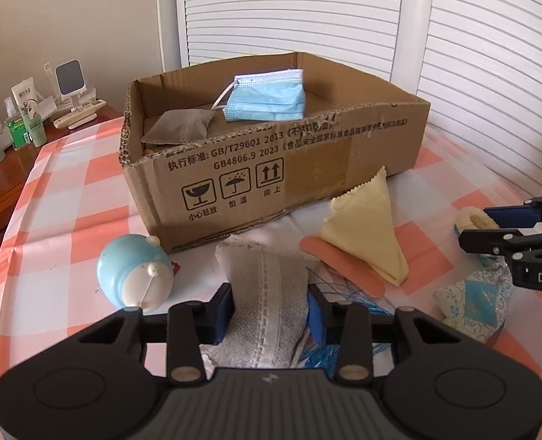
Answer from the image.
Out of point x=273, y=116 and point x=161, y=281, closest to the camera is point x=161, y=281.
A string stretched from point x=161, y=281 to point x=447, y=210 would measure 242 millimetres.
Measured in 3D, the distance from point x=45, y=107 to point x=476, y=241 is 895 millimetres.
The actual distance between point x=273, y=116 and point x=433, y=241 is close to 207 millimetres.
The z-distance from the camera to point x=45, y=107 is 538 millimetres.
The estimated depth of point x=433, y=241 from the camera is 204 millimetres.
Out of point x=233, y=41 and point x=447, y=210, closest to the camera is point x=447, y=210.
